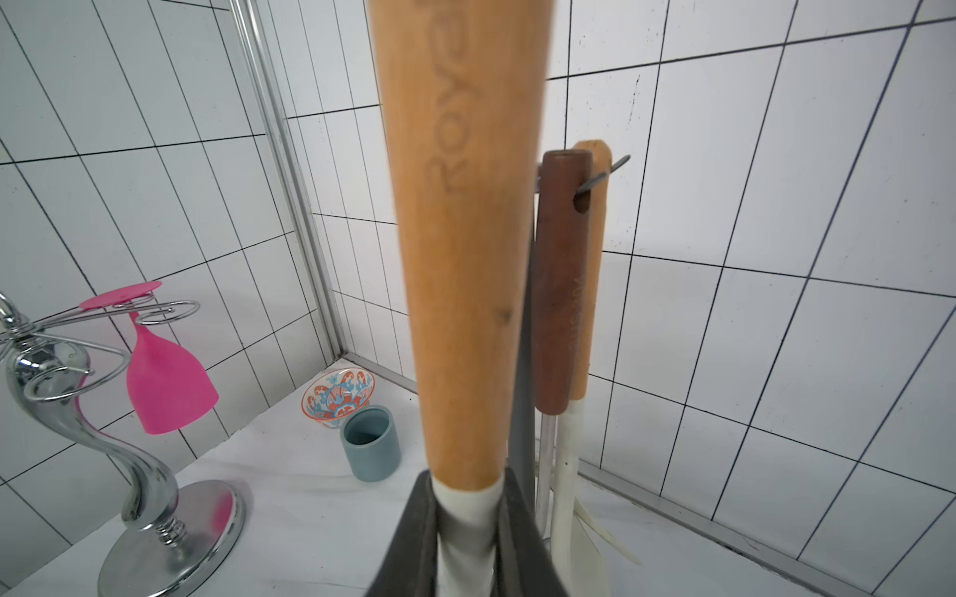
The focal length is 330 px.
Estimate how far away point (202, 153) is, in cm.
52.3
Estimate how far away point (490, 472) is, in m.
0.067
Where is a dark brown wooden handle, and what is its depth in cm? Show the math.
Location: (559, 257)
Edges: (550, 414), (567, 150)
Apparent span = √((567 - 550)² + (414 - 150)²) = 265 px
Real span ≈ 11.7 cm
Depth = focal length × real span / apparent span = 330 × 11.7 / 265 = 14.6 cm
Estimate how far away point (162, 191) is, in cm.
49.3
